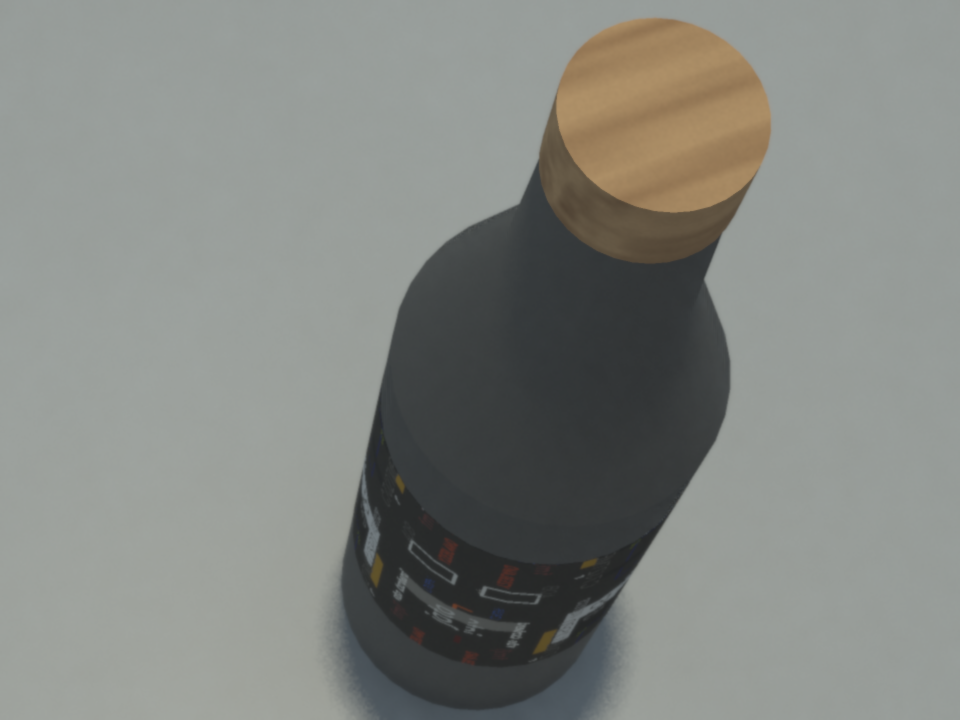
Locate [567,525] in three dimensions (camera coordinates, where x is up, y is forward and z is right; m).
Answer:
(-0.028, 0.391, 0.015)

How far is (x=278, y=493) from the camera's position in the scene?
1.744ft

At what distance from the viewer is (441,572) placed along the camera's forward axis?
0.433 m

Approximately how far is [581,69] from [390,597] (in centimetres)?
18.0

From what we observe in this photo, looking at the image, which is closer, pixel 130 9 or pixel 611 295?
pixel 611 295

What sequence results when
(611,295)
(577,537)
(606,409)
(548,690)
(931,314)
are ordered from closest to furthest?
(611,295) < (606,409) < (577,537) < (548,690) < (931,314)

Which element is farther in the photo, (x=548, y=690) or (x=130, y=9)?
(x=130, y=9)

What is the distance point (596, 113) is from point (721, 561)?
0.241 meters

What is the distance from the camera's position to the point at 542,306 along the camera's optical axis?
351 mm

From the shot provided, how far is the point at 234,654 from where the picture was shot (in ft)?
1.695

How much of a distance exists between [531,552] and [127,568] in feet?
0.479

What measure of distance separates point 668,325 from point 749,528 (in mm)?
197

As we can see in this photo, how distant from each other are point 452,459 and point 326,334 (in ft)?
0.539

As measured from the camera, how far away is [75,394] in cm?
53.5

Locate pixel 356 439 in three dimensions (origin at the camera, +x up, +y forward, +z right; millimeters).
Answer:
(-19, 539, -29)

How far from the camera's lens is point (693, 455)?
39.3 cm

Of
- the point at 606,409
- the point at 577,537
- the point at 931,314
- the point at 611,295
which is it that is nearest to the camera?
the point at 611,295

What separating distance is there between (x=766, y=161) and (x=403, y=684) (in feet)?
0.539

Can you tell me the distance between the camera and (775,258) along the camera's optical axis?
569mm

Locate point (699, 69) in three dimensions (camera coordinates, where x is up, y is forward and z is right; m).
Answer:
(0.040, 0.319, 0.030)

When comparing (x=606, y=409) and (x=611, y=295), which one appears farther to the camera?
(x=606, y=409)

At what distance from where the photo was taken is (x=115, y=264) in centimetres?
54.8

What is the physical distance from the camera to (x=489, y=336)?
368 mm
